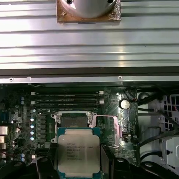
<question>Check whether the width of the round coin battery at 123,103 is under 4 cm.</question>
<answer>yes</answer>
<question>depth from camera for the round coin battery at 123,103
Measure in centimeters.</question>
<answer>roughly 32.5 cm</answer>
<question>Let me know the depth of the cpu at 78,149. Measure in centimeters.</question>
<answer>roughly 15.3 cm</answer>
